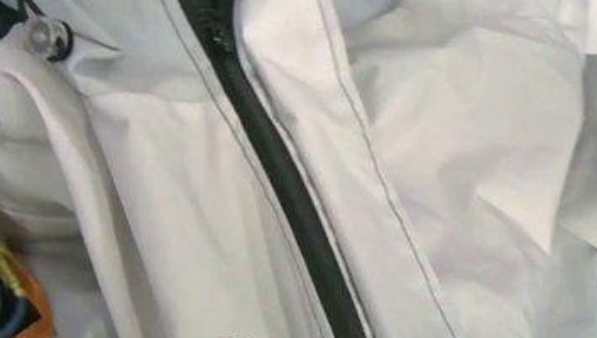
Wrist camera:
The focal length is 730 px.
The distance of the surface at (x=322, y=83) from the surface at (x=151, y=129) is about 8.1 centimeters.
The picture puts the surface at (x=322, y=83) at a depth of 34.7 centimeters.
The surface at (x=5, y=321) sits 30.8 centimeters from the camera.
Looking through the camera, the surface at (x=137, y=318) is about 29.2 centimeters away.
